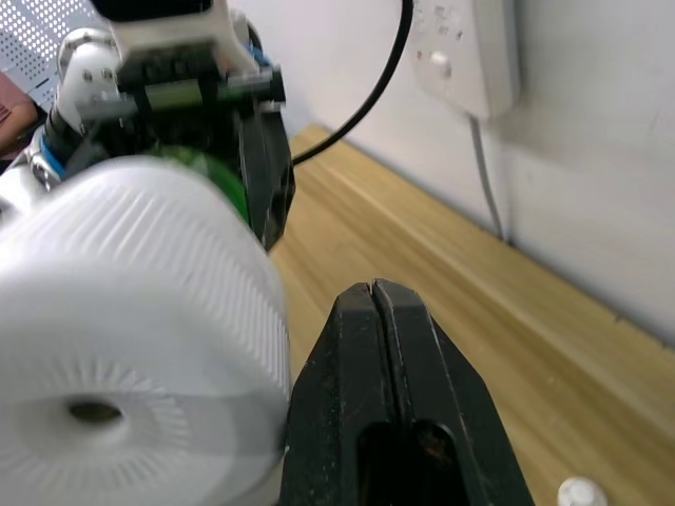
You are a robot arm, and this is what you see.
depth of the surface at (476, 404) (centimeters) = 6.2
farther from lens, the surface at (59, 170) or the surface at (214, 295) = surface at (59, 170)
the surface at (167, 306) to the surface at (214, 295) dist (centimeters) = 0.8
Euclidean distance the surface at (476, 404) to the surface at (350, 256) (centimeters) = 44.1
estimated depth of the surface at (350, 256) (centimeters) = 50.3
